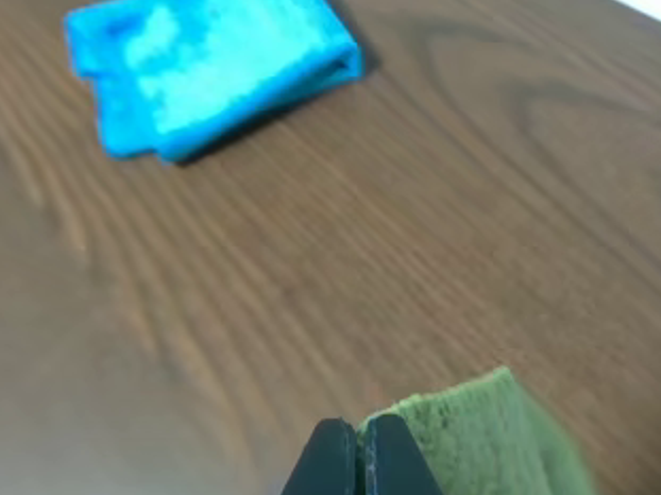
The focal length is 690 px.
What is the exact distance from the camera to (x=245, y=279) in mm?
366

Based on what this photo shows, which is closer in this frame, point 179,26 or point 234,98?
point 234,98

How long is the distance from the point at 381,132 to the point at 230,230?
0.10 m

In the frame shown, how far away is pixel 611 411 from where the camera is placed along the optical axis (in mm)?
297

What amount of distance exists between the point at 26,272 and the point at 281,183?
0.15 m

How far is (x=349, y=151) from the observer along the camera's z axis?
397 mm

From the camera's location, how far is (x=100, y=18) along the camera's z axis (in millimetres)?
429

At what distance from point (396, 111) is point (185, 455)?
0.22 metres

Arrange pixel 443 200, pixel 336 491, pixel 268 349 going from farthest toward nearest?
pixel 443 200 > pixel 268 349 > pixel 336 491

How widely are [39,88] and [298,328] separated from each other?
0.27 metres

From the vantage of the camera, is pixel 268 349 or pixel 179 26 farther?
pixel 179 26

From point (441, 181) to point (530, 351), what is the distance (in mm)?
107

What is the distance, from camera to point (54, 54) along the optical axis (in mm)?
492

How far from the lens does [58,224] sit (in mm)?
408

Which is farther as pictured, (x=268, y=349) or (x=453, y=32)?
(x=453, y=32)

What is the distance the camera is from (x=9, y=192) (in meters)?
0.43

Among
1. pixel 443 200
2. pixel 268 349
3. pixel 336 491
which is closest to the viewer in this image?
pixel 336 491

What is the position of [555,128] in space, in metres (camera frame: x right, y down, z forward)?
(0.126, -0.067, 0.379)

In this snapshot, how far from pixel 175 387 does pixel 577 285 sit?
20.1 cm

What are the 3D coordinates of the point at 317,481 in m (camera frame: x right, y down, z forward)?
(-0.001, 0.025, 0.076)

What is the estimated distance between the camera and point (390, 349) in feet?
1.08

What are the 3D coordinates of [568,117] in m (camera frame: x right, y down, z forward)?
(0.134, -0.073, 0.381)

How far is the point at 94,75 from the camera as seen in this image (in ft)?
1.42
